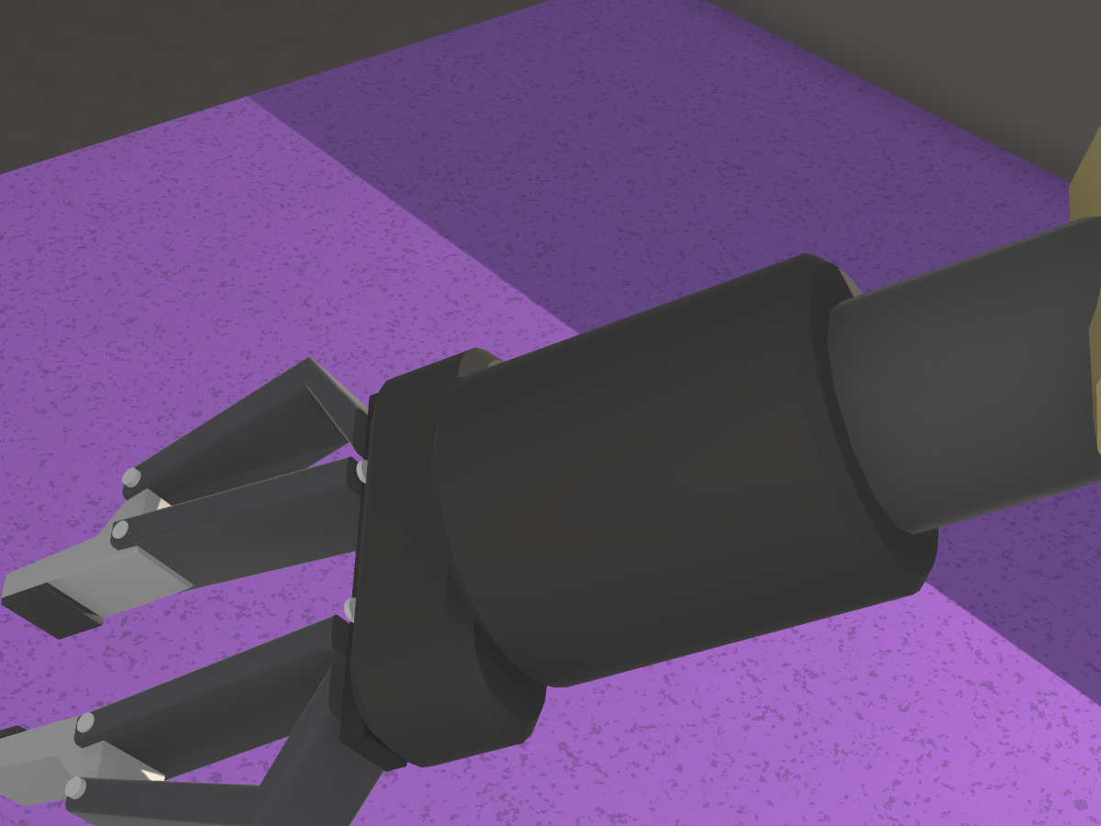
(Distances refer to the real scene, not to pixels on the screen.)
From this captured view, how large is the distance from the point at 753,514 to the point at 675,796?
20.85 inches

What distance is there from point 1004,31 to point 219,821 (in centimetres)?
106.3

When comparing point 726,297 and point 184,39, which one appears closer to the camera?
point 726,297

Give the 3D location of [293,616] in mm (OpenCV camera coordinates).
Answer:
(-131, 103, 907)

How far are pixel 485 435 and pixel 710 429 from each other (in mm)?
47

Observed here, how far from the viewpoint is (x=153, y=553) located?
1.370 feet

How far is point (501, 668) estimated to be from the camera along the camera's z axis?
0.347 metres

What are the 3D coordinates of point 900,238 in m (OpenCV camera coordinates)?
(0.238, -0.119, 1.214)

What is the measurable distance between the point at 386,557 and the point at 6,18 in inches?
125.93

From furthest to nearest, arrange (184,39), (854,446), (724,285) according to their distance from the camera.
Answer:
(184,39)
(724,285)
(854,446)

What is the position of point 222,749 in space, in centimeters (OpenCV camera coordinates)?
(-7.2, 7.4, 39.2)

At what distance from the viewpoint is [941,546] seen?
3.154 feet

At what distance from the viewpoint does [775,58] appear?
1.430 meters

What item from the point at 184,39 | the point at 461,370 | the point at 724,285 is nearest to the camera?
the point at 724,285

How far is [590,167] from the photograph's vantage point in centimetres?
128.2

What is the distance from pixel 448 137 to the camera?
131.3 cm

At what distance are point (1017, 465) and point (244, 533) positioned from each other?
180mm

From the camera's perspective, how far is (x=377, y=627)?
35.0cm

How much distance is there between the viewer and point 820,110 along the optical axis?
4.462ft

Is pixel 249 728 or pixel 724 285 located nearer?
pixel 724 285

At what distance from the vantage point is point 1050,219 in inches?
48.74

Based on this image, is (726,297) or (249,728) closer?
(726,297)

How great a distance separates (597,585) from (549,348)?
0.051m
